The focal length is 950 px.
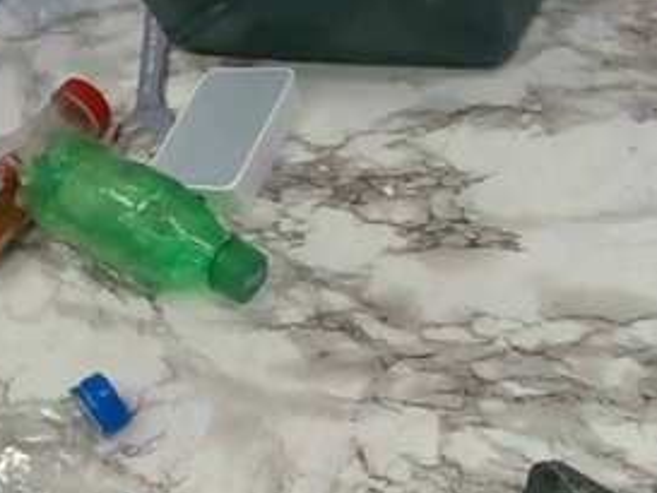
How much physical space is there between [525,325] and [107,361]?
23.1 cm

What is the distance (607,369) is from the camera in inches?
16.76

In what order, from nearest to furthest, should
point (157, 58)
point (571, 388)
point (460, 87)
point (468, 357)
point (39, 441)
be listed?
point (571, 388) < point (468, 357) < point (39, 441) < point (460, 87) < point (157, 58)

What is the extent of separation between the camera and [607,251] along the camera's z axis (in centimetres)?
46.9

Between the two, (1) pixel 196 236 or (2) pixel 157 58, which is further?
(2) pixel 157 58

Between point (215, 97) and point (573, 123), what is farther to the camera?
point (215, 97)

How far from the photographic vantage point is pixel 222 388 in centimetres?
48.5

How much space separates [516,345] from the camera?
17.66 inches

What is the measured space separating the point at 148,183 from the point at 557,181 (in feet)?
0.722

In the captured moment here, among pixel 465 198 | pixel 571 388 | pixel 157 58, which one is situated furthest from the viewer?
pixel 157 58

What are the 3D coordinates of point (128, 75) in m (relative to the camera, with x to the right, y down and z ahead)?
(-0.146, -0.123, 0.702)

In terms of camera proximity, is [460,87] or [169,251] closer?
[169,251]

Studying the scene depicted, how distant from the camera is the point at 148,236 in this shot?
0.514 meters

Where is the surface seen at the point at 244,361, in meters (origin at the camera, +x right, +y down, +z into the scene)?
(-0.044, 0.061, 0.492)

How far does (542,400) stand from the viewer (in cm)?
42.5

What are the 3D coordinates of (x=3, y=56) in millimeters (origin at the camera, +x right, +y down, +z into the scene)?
(-266, -154, 781)

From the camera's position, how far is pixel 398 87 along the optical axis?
59.7 cm

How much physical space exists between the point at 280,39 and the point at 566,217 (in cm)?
23.8

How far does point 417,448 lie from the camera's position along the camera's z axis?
16.82 inches

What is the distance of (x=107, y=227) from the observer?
0.525m

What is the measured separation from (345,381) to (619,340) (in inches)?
5.11

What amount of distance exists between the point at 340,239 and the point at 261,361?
0.086m

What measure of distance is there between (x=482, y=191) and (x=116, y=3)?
39.7cm
